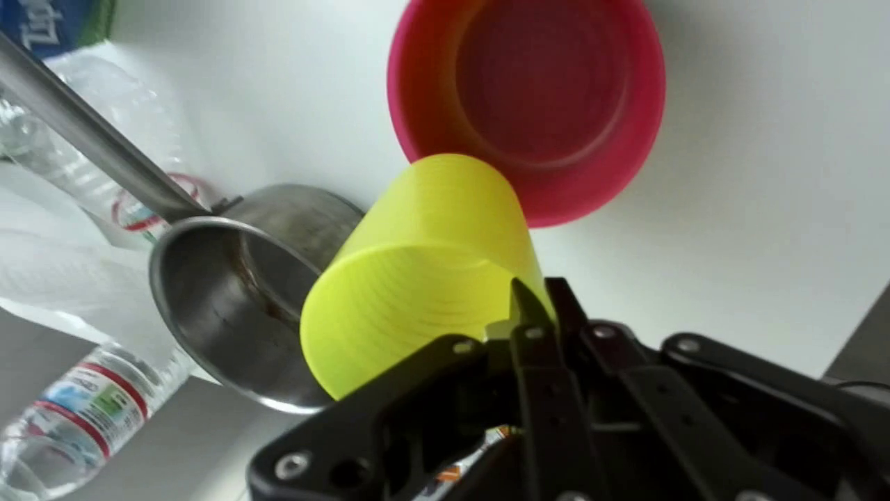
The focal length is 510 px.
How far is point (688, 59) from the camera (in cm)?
23.8
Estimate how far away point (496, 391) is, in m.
0.123
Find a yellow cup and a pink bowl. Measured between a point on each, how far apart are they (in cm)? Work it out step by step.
Yellow cup: pixel (384, 317), depth ≈ 19.5 cm
Pink bowl: pixel (526, 77), depth ≈ 26.2 cm
Gap across the image ≈ 13.2 cm
Depth gap = 26.2 - 19.5 = 6.7 cm
Straight-line distance = √(gap across the image² + depth gap²) = √(13.2² + 6.7²) = 14.8 cm
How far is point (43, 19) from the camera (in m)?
0.284
